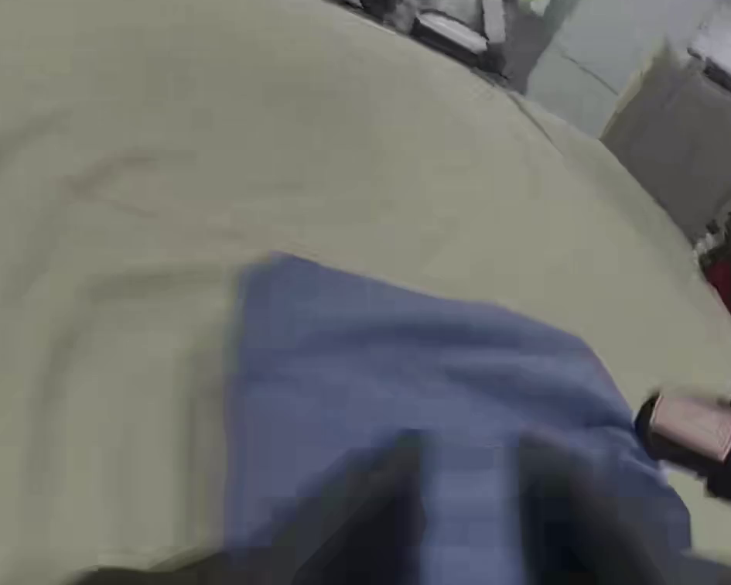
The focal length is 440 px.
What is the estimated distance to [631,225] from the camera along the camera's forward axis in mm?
689

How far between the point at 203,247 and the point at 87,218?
0.245ft

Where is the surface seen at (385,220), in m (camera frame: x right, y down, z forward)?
(0.016, -0.058, 0.358)

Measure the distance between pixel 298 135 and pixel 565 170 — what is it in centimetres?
53.6

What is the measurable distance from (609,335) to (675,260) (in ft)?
1.50

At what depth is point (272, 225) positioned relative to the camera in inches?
11.67

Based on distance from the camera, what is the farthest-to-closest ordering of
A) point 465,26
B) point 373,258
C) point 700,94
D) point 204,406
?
point 465,26 → point 700,94 → point 373,258 → point 204,406

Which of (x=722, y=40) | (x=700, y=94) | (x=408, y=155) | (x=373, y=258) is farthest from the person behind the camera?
(x=722, y=40)

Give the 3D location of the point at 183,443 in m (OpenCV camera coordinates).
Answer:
(-0.080, 0.065, 0.178)

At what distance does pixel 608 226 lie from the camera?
2.021 ft

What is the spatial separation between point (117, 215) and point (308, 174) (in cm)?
16.2

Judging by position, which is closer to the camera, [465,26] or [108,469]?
[108,469]

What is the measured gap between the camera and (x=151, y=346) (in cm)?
20.0

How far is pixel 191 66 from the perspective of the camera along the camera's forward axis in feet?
1.29

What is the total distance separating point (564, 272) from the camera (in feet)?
1.44

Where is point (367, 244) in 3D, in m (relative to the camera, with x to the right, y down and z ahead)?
(0.001, -0.036, 0.327)

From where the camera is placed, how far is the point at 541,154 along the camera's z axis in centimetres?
71.6

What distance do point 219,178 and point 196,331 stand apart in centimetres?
13.4

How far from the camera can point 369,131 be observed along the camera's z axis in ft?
1.52

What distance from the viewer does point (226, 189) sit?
29.9 cm

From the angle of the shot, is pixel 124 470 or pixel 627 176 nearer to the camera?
pixel 124 470

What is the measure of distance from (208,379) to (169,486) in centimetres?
5.5

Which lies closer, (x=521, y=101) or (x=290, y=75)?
(x=290, y=75)
